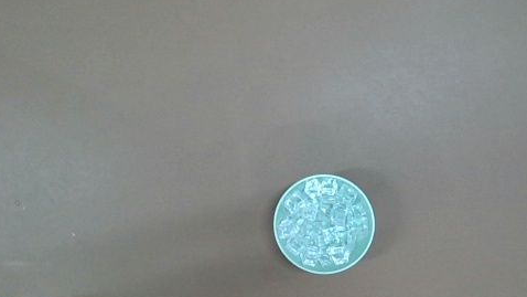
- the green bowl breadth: 0.134 m
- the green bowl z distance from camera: 0.577 m
